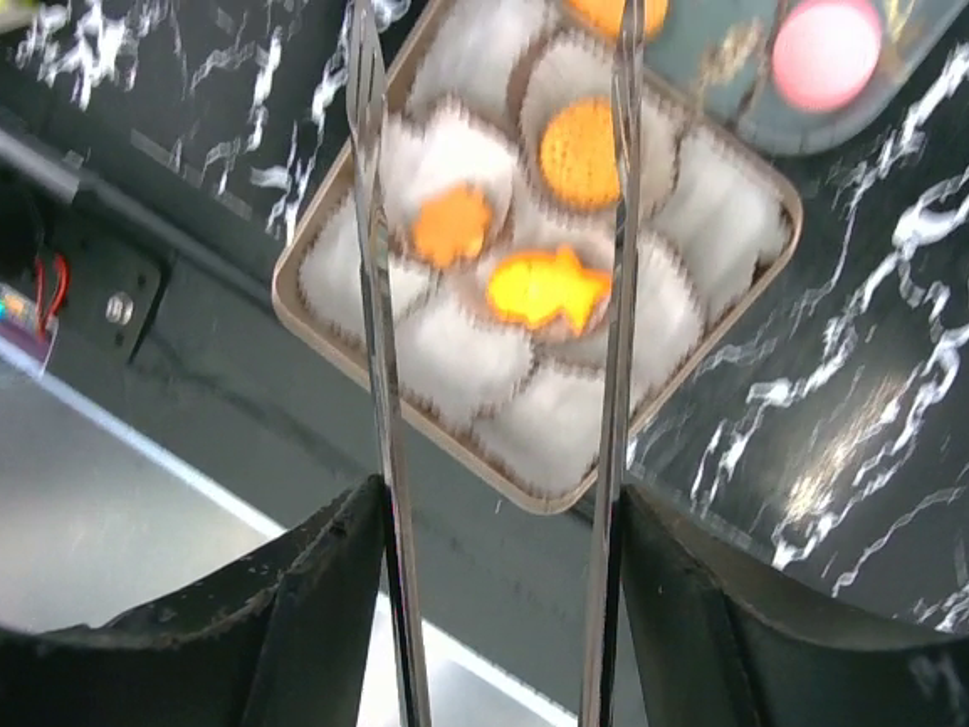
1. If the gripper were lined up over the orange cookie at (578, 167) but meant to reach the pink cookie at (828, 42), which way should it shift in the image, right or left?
right
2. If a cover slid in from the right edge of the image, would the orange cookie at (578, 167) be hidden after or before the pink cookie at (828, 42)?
after
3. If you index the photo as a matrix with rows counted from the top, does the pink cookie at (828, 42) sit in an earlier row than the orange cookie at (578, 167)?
yes
